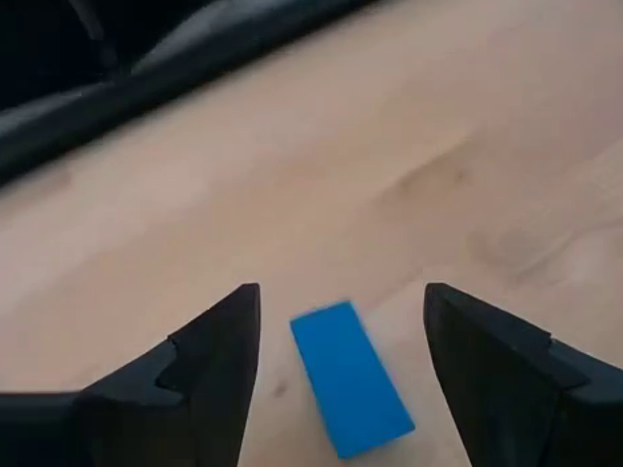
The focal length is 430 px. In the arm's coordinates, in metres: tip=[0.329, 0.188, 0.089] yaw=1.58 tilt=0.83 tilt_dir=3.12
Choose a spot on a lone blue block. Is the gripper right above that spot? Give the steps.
Lone blue block: at (351, 378)
Spot straight below the gripper: (318, 367)
Gap right in the image ~ 0.013 m
Gap up in the image ~ -0.005 m
Image right, in the arm's axes = (cos(yaw), sin(yaw)) = (cos(1.58), sin(1.58)) = (-0.009, 1.000)
Image up, in the arm's axes = (-sin(yaw), cos(yaw)) = (-1.000, -0.009)
Move = gap right * image right + gap up * image up = 0.013 * (-0.009, 1.000) + (-0.005) * (-1.000, -0.009) = (0.005, 0.013) m
Target = tip + move = (0.329, 0.188) + (0.005, 0.013) = (0.334, 0.201) m
Length of the move = sqrt(0.005**2 + 0.013**2) = 0.014 m
Lined up (within 0.02 m)? 0.014 < 0.02, so yes
